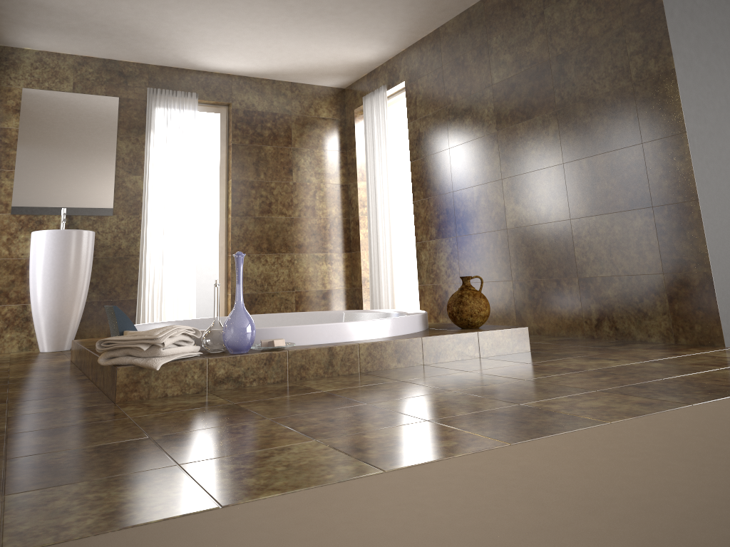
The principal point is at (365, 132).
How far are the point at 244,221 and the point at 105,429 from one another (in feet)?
13.6

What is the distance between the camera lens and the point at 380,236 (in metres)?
5.81

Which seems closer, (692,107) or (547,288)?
(692,107)

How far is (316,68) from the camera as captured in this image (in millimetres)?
6152

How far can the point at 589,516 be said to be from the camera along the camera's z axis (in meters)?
0.96

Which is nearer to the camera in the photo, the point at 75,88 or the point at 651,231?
the point at 651,231

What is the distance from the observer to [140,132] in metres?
5.62

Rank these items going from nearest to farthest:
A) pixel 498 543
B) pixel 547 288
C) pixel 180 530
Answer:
pixel 498 543
pixel 180 530
pixel 547 288

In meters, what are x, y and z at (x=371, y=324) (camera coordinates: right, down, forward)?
(0.03, 0.91, 2.92)

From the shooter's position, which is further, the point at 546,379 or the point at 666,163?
the point at 666,163

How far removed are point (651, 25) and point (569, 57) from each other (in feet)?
1.98

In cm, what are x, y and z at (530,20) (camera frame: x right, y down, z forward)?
(116, -78, 431)

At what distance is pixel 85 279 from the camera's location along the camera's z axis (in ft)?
15.8

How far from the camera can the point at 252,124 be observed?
20.2 feet

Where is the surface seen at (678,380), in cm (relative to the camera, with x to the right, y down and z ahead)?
(108, 85, 211)

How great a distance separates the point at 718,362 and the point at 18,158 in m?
5.07

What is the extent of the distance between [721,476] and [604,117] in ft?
9.15

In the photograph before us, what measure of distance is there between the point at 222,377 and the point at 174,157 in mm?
3595

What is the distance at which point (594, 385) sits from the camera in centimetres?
210

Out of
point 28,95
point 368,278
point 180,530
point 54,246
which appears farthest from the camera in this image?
point 368,278

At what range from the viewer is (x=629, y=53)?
358cm

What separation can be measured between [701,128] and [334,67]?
3585 millimetres

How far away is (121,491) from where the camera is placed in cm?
120
